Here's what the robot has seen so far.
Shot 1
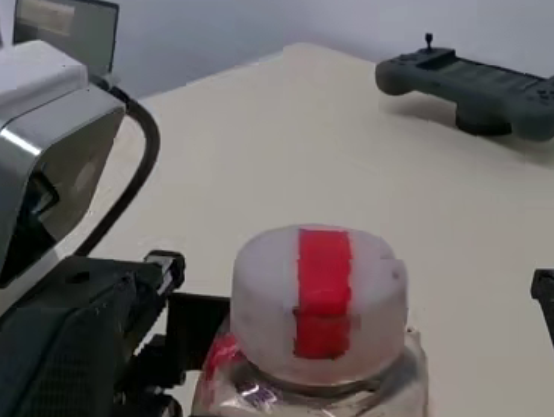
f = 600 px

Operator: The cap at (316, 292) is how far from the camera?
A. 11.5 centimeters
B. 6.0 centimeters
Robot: A.
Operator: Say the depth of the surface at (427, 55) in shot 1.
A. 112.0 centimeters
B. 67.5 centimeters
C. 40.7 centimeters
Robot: B.
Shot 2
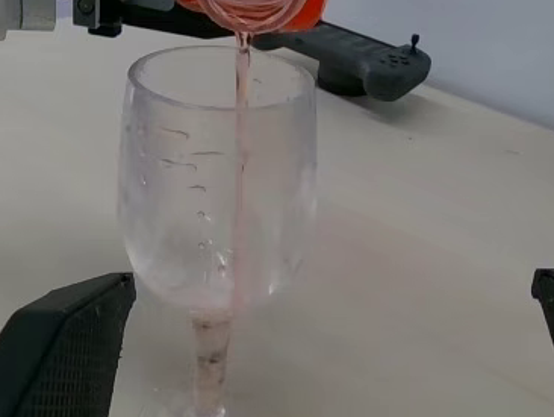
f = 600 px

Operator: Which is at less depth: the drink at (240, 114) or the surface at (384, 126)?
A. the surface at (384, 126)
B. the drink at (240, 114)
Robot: B.
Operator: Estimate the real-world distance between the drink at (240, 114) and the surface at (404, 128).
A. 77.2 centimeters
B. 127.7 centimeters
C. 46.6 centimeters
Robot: C.
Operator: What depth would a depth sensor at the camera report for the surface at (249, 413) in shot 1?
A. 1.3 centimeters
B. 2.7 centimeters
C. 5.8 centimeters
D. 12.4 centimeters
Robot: D.
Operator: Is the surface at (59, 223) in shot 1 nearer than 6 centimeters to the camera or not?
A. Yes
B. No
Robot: B.
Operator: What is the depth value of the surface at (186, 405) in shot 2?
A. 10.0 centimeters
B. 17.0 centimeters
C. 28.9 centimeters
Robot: C.
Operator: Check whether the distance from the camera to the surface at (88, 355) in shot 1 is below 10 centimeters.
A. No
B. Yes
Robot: B.
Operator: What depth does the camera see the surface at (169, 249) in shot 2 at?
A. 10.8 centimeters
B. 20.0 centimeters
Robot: B.
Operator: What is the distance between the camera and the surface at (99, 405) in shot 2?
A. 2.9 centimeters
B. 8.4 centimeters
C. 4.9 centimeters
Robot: B.
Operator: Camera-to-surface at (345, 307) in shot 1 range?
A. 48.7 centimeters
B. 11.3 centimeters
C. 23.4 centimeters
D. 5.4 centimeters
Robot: B.
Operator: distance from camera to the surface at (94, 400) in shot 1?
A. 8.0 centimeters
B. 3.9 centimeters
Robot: A.
